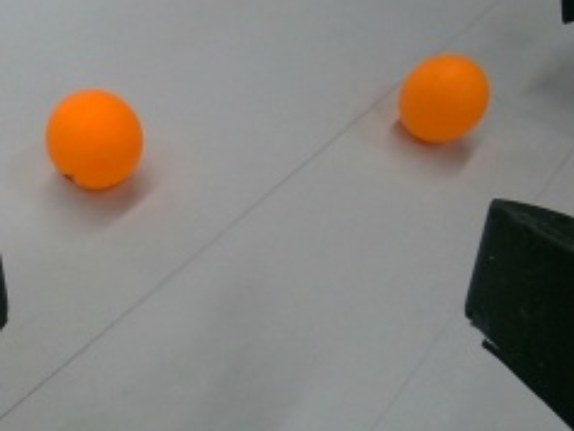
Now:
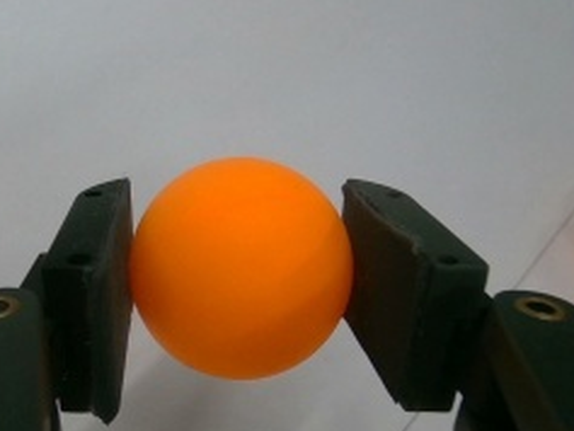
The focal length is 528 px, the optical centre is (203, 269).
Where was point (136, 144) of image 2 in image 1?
[73, 79]
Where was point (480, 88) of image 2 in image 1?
[317, 37]
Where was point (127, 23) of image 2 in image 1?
[70, 19]
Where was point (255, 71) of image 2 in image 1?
[155, 38]
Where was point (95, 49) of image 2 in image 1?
[48, 34]
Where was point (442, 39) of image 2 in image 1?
[291, 12]
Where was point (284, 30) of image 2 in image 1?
[177, 15]
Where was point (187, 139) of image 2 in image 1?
[107, 75]
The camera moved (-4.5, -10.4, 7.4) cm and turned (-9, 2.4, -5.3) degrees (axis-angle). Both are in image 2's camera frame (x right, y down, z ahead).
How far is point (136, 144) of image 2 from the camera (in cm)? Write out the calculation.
Same point in image 1: (73, 79)
Lens distortion: small
Corrected for the turn = (73, 79) rotated by (9, -2.4, 5.3) degrees = (62, -38)
Shift in y = -38 − 144 = -182 px
Pixels from centre = -38 − 269 = -307 px
Depth = (focal length × move down − pixels from centre × move ahead) / shift = (528 × (-10.4) − (-307) × 7.4) / (-182) = (-5491.2 − (-2271.8)) / (-182) = -3219.4 / (-182) = 17.7 cm
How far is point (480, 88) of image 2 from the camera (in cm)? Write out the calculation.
Same point in image 1: (317, 37)
Lens distortion: small
Corrected for the turn = (317, 37) rotated by (9, -2.4, 5.3) degrees = (329, -55)
Shift in x = 329 − 480 = -151 px
Pixels from centre = 329 − 203 = 126 px
Depth = (focal length × move right − pixels from centre × move ahead) / shift = (528 × (-4.5) − 126 × 7.4) / (-151) = (-2376 − 932.4) / (-151) = -3308.4 / (-151) = 21.9 cm
